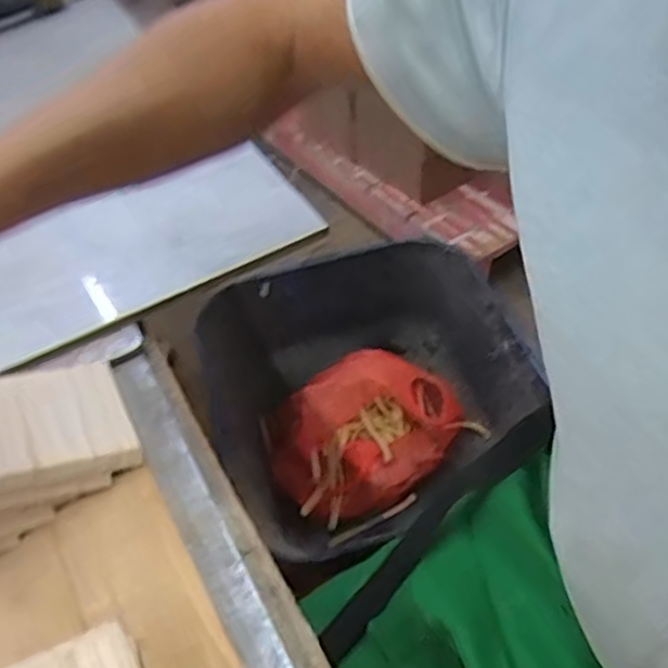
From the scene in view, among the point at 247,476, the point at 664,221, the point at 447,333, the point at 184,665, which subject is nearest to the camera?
the point at 664,221

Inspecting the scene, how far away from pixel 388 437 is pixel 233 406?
32.5 cm

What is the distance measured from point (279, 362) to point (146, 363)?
84.7 centimetres

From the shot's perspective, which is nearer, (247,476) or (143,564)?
(143,564)

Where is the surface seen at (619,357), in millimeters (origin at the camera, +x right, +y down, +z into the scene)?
(96, 8, 236)

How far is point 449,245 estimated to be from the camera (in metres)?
1.430

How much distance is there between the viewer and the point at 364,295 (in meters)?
1.395

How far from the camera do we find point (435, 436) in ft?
3.933

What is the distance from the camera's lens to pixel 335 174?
1783mm

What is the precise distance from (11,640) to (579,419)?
309mm

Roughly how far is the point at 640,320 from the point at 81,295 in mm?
443

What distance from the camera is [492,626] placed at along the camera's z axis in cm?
41.7

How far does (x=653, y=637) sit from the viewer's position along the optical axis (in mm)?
281

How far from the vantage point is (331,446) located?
116.5 cm

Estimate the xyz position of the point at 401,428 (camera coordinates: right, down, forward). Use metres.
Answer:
(0.115, 0.162, 1.192)

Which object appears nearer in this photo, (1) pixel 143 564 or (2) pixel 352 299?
(1) pixel 143 564

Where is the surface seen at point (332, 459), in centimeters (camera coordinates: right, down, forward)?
(-0.3, 20.7, 115.6)

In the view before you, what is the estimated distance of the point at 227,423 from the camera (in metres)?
1.334

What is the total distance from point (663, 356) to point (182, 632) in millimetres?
277

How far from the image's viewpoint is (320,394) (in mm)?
1225

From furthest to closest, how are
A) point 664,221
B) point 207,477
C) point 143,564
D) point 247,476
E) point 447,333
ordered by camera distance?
point 447,333 > point 247,476 > point 207,477 > point 143,564 > point 664,221

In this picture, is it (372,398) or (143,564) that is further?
(372,398)

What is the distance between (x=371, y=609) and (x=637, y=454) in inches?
11.27
